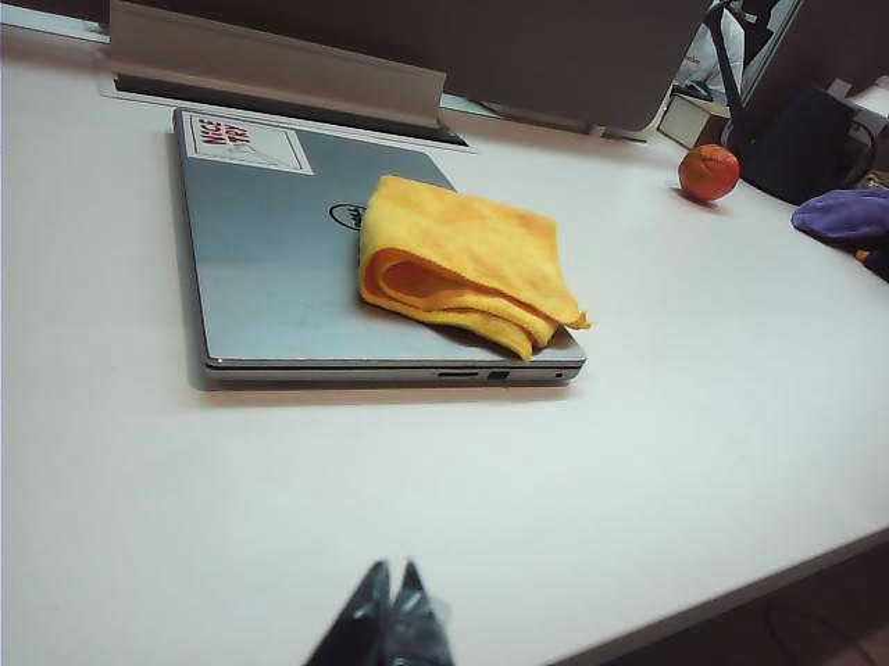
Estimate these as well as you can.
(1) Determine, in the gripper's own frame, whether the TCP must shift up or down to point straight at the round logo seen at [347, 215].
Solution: Down.
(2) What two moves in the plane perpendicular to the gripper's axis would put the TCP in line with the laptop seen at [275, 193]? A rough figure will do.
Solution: Left: 0.12m and down: 0.05m.
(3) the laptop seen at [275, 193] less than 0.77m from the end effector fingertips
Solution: Yep.
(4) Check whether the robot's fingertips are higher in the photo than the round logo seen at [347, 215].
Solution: Nope.
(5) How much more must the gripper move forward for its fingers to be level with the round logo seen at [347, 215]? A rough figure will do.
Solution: 0.38m.
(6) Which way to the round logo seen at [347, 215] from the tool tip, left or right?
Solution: Left.
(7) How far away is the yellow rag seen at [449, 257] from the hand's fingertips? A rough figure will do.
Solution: 0.30m.
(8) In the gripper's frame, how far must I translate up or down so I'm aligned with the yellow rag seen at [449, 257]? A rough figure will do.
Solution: Down: 0.06m.
